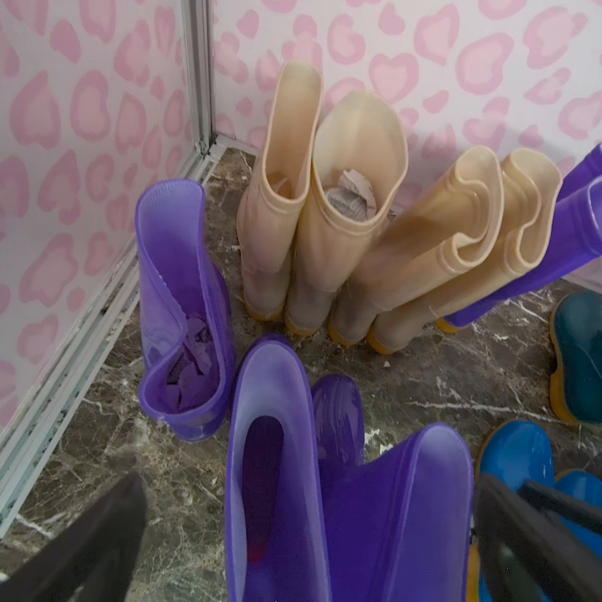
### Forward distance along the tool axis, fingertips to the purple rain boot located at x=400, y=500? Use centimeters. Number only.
5.3

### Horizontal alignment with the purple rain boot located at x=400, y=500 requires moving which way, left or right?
right

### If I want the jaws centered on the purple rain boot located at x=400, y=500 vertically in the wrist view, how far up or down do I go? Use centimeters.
8.2 down

